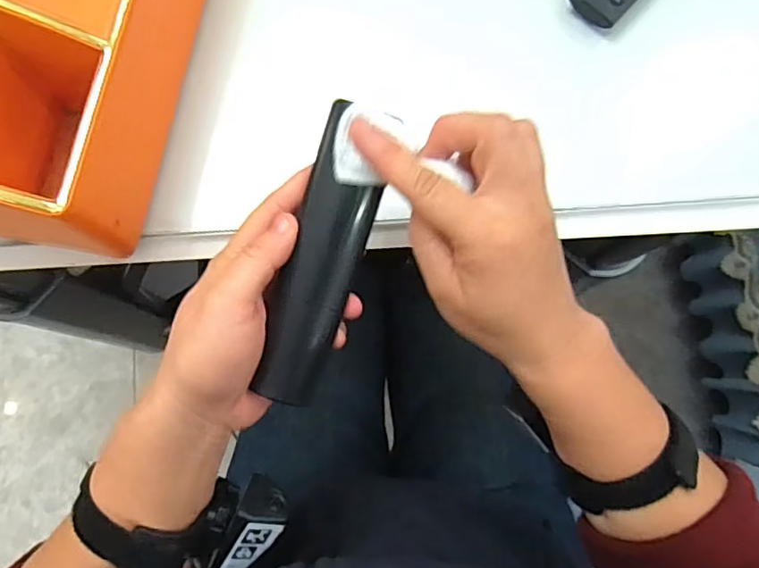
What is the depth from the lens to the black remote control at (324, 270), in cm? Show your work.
Opposite edges: (351, 102), (253, 392)
True span parallel to the image plane: about 15.6 cm
Apparent span = sqrt((351 - 253)^2 + (392 - 102)^2) = 306 px
Focal length: about 550 px
Depth = focal length * true span / apparent span = 550 * 15.6 / 306 = 28.0 cm
